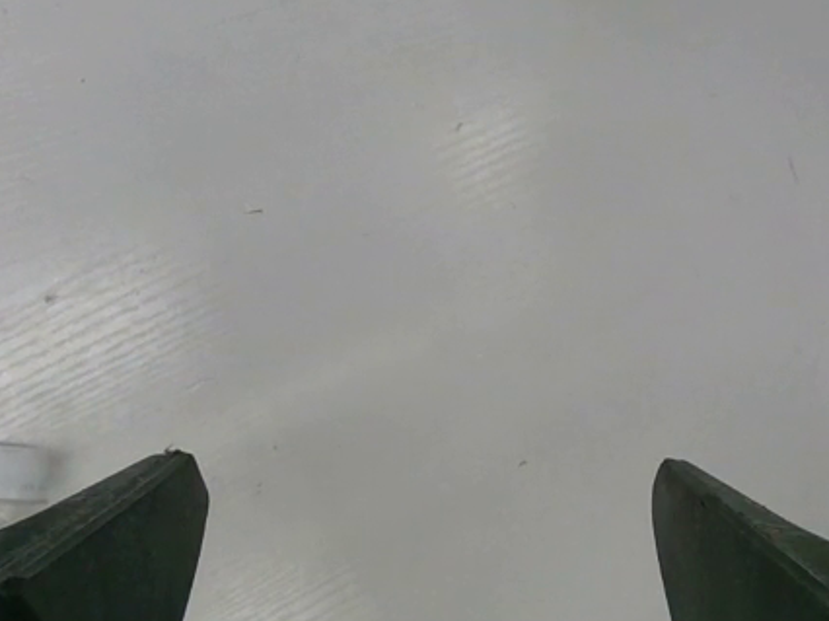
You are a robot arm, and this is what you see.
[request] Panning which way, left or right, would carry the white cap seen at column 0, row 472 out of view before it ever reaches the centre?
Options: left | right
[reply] right
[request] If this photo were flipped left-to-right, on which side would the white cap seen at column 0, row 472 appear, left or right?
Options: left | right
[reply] right
